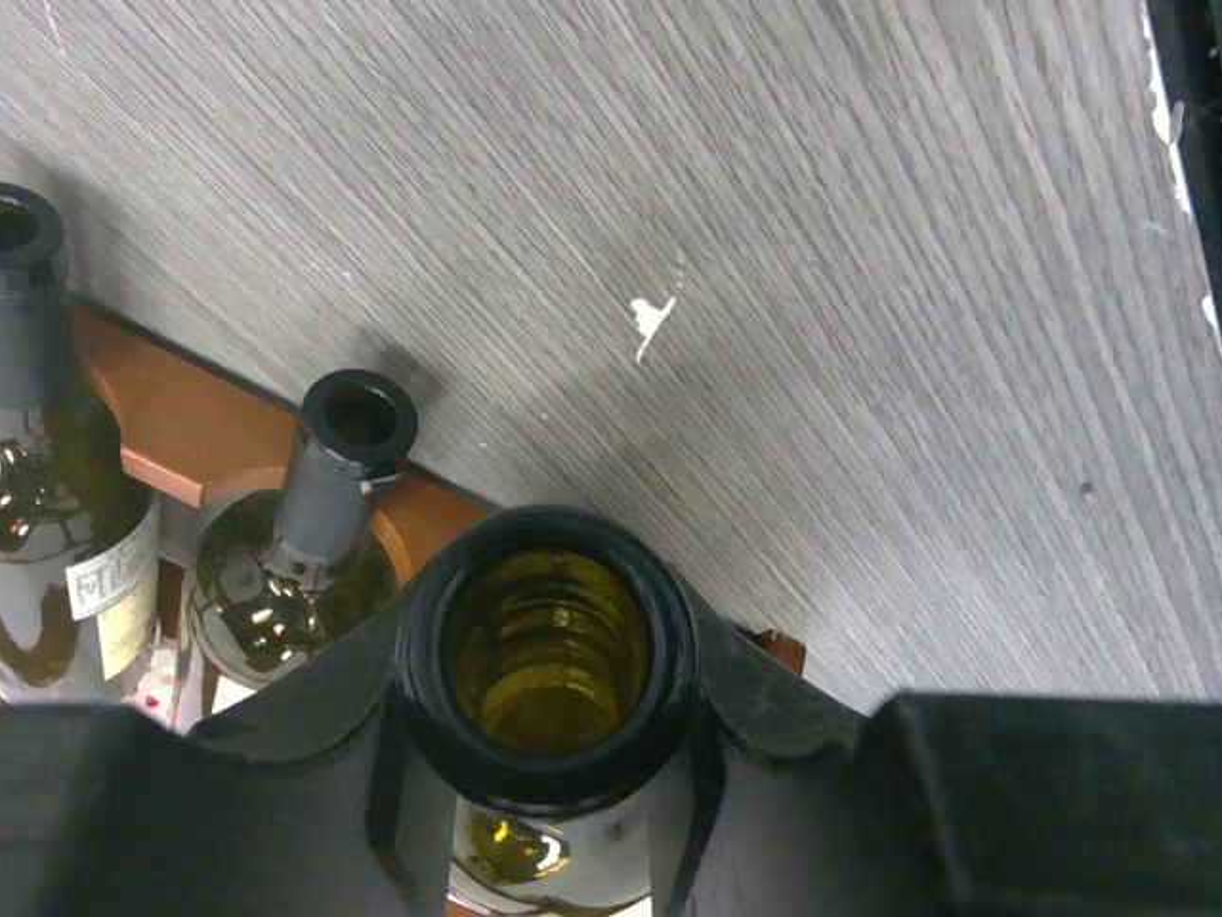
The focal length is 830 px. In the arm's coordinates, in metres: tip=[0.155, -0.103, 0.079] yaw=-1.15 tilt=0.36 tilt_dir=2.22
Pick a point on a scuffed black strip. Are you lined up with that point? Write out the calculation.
Scuffed black strip: pixel (1201, 113)
Going straight down, the gripper lands at: (656, 310)
Error right in the picture ≈ 0.078 m
Error up in the picture ≈ 0.064 m
Picture right, in the arm's axes = (cos(yaw), sin(yaw)) = (cos(-1.15), sin(-1.15)) = (0.408, -0.913)
Picture up, in the arm's axes = (-sin(yaw), cos(yaw)) = (0.913, 0.408)
Move = error right × picture right + error up × picture up = 0.078 × (0.408, -0.913) + 0.064 × (0.913, 0.408) = (0.090, -0.045) m
Target = tip + move = (0.155, -0.103) + (0.090, -0.045) = (0.245, -0.148) m
Distance to move = √(0.090² + (-0.045)²) = 0.101 m
Lined up (within 0.02 m)? 0.101 ≥ 0.02, so no
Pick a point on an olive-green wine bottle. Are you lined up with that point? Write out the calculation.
Olive-green wine bottle: pixel (37, 516)
Going straight down, the gripper lands at: (656, 310)
Error right in the picture ≈ -0.180 m
Error up in the picture ≈ -0.092 m
Picture right, in the arm's axes = (cos(yaw), sin(yaw)) = (cos(-1.15), sin(-1.15)) = (0.408, -0.913)
Picture up, in the arm's axes = (-sin(yaw), cos(yaw)) = (0.913, 0.408)
Move = error right × picture right + error up × picture up = -0.180 × (0.408, -0.913) + (-0.092) × (0.913, 0.408) = (-0.157, 0.127) m
Target = tip + move = (0.155, -0.103) + (-0.157, 0.127) = (-0.002, 0.024) m
Distance to move = √((-0.157)² + 0.127²) = 0.202 m
Lined up (within 0.02 m)? 0.202 ≥ 0.02, so no
